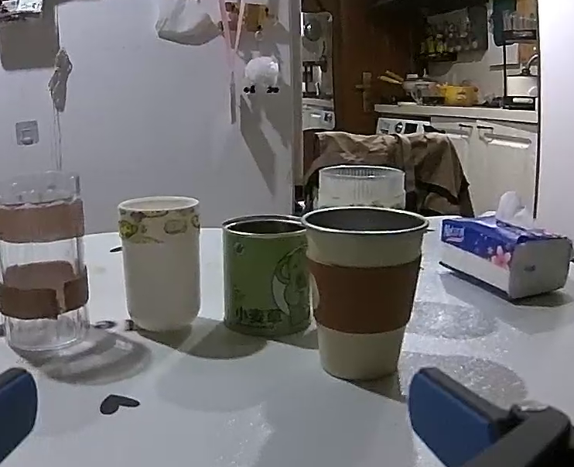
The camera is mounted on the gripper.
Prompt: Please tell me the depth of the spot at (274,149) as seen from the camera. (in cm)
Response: 142.5 cm.

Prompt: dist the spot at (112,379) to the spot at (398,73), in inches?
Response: 139.2 in.

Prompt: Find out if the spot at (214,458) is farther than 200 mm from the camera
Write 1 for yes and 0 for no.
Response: 1

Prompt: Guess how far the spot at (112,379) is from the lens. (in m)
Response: 0.367 m.

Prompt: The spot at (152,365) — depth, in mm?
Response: 389 mm.

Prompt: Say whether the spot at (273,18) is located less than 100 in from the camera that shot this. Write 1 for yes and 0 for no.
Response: 1

